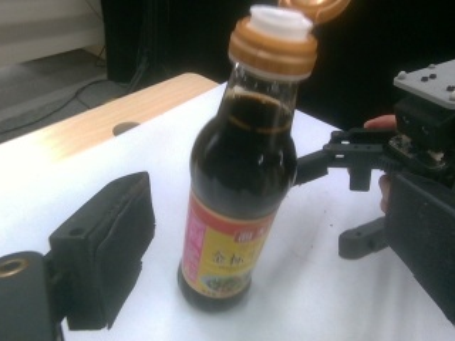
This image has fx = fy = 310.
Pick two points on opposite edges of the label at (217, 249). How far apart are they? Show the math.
Real size ≈ 5.3 cm
Endpoints: (185, 241), (257, 259)
Apparent size = √((257 - 185)² + (259 - 241)²) = 74 px
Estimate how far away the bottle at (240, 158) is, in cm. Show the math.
Real size ≈ 5.9 cm
Endpoints: (192, 150), (294, 168)
Apparent size = √((294 - 192)² + (168 - 150)²) = 104 px
Distance from the camera = focal length × real size / apparent size = 310 × 5.9 / 104 = 17.6 cm
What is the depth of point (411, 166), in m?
0.231
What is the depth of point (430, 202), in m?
0.077
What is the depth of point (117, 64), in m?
1.550
